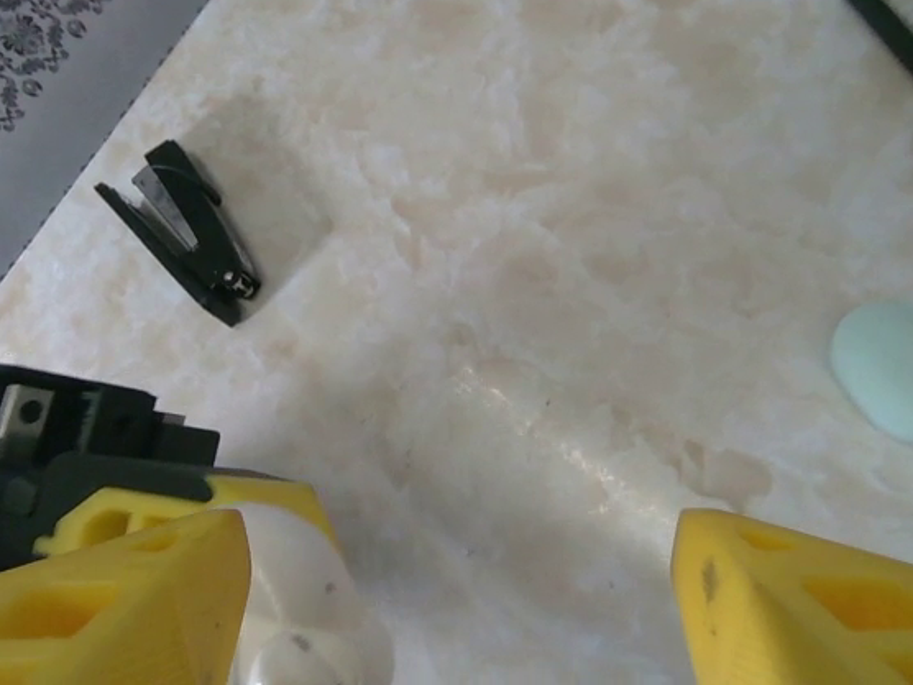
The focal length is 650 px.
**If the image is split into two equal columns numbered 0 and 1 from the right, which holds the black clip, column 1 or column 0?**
Column 1.

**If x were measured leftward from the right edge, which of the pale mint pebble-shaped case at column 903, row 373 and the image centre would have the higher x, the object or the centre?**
The centre.

